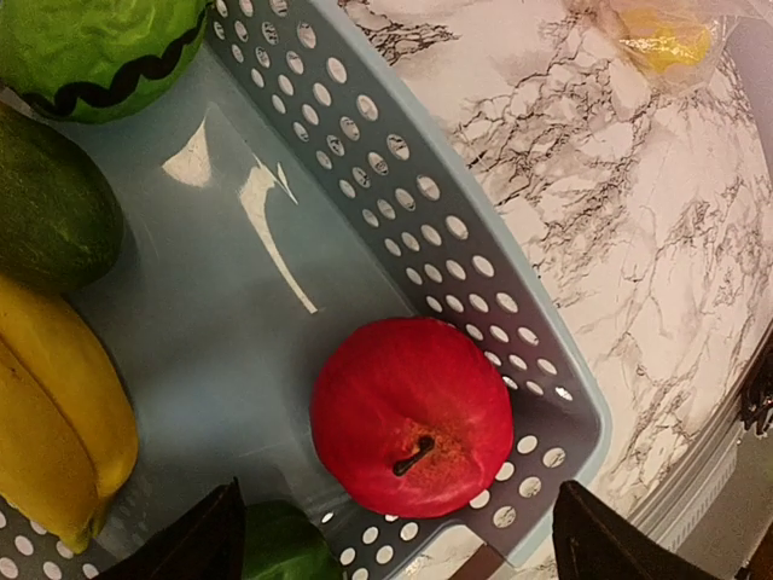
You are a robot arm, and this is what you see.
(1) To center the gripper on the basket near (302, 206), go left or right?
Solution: Left
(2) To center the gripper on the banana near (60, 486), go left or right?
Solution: Left
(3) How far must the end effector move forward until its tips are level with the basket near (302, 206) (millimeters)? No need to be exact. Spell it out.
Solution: One hundred eight millimetres
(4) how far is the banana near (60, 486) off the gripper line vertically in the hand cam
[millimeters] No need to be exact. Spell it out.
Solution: Down two millimetres
